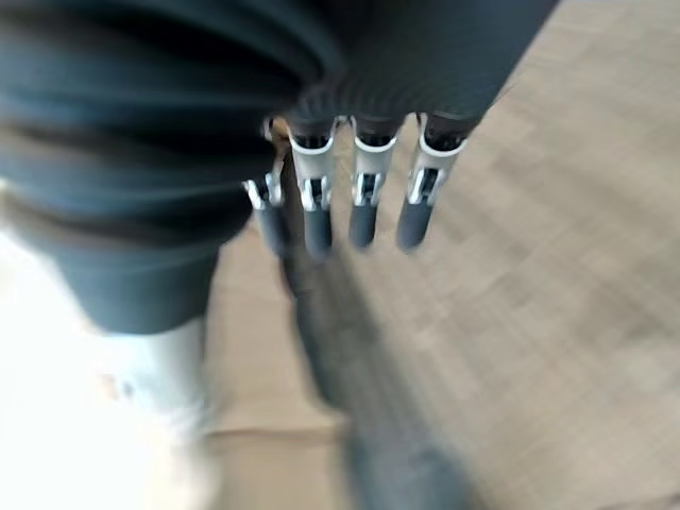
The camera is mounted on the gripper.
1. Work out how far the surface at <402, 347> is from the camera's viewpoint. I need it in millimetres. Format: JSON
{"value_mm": 767}
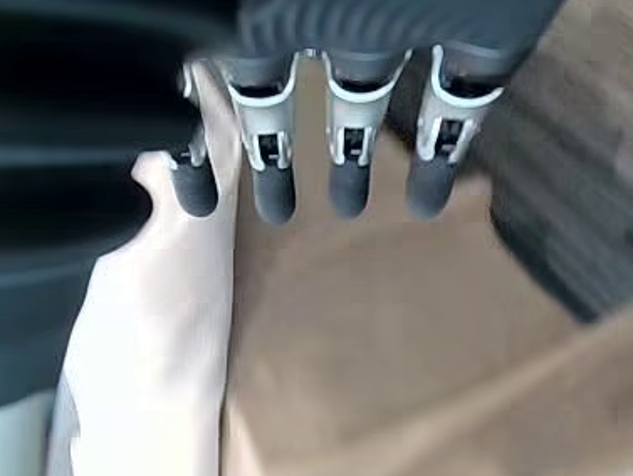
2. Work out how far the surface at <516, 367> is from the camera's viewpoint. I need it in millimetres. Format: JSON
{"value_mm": 430}
